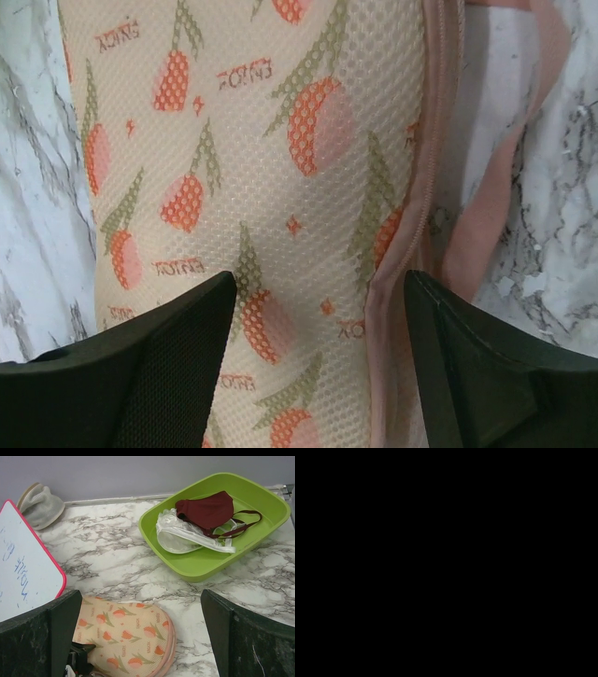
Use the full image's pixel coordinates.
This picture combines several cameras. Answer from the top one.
How far does the laundry bag near x=258, y=168 lie from the point of view of this shot?
A. 23 centimetres B. 14 centimetres
-> B.
If I'm looking through this camera, how far away is the spot at x=52, y=91?
A. 40 centimetres B. 87 centimetres C. 27 centimetres D. 59 centimetres
-> C.
Give me the depth of the spot at x=310, y=256.
A. 117 centimetres B. 14 centimetres C. 28 centimetres D. 57 centimetres
-> B.
For this image, determine the depth of the spot at x=442, y=390.
A. 10 centimetres B. 38 centimetres C. 19 centimetres D. 5 centimetres
-> A.
Quick sanity check: the spot at x=500, y=367 more than 13 centimetres out from the camera?
A. No B. Yes
-> A.
Estimate how far from the lens the spot at x=264, y=358 is.
A. 8 centimetres B. 4 centimetres C. 16 centimetres D. 30 centimetres
-> C.
